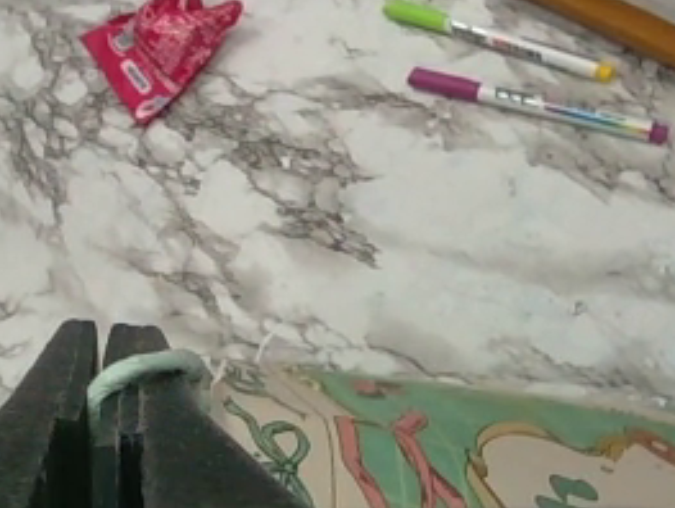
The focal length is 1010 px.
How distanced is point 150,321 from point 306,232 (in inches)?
3.98

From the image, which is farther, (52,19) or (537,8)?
(52,19)

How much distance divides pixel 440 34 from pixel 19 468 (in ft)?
1.848

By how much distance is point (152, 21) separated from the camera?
0.638 metres

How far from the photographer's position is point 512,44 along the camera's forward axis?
0.602 metres

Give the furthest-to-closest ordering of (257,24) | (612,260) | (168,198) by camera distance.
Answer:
(257,24) → (168,198) → (612,260)

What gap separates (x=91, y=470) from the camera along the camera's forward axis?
91 mm

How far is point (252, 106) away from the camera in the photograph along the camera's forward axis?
2.051ft

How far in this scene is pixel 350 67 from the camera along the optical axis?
0.625 m

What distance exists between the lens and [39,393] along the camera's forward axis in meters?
0.108

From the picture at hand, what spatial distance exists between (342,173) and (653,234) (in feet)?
0.541

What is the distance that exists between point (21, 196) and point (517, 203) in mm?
304

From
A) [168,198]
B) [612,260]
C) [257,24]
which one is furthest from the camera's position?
[257,24]

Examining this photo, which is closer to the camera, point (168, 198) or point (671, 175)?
point (671, 175)

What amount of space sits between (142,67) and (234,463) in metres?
0.584

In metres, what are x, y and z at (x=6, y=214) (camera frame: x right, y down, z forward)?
(-0.212, -0.025, 0.624)

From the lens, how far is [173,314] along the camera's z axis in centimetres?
56.2

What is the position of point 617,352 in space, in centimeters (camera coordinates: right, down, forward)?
(12.8, 4.6, 50.5)

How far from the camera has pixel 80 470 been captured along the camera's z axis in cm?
9.0

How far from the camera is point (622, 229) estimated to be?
537 mm

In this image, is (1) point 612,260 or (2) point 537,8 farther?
(2) point 537,8

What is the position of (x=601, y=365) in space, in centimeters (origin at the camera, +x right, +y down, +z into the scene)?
(12.1, 5.2, 50.4)

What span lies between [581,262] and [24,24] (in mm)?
426
